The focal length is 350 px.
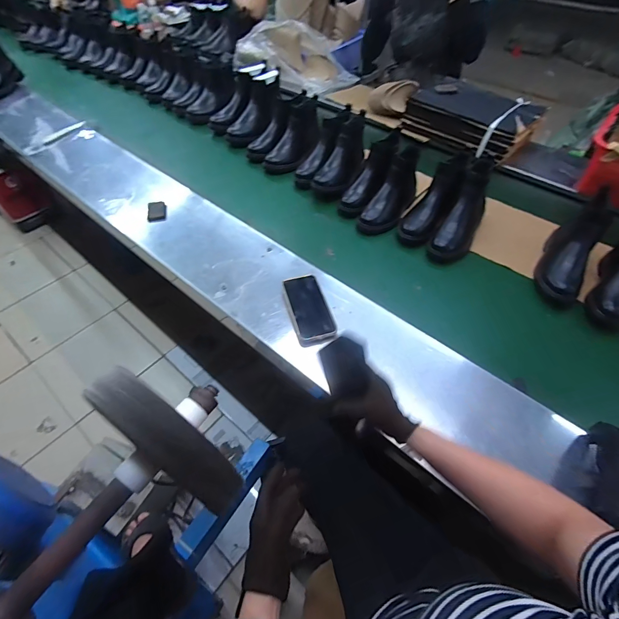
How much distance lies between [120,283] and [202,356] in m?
0.721

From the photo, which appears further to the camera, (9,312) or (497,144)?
(9,312)

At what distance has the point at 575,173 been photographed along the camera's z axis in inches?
41.16

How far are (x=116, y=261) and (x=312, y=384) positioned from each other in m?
1.546

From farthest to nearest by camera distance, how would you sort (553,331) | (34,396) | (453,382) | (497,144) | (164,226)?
(34,396) > (497,144) > (164,226) > (553,331) > (453,382)

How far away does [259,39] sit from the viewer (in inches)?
59.59

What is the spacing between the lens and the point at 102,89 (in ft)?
5.231

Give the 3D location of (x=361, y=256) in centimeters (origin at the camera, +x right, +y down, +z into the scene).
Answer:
(13.9, -14.1, 92.2)

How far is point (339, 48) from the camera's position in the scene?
5.565 feet

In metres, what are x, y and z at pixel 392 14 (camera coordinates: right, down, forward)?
(0.304, -1.080, 1.267)

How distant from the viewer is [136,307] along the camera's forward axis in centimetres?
172.4

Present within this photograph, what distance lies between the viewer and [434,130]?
116.1cm

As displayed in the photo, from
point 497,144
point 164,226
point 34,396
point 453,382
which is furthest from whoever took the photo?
point 34,396

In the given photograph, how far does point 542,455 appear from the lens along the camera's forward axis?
56.3 cm

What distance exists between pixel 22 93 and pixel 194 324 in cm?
125.6

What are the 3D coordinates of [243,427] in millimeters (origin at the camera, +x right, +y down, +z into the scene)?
(-258, 463, 1355)

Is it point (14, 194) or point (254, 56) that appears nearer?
point (254, 56)

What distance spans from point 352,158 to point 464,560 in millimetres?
988

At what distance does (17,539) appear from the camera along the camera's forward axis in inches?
24.56

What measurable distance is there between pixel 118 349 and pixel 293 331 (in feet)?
3.886

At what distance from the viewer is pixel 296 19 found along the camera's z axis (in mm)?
1540

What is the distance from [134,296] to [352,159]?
127.0 cm

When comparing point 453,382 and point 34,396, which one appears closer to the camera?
point 453,382
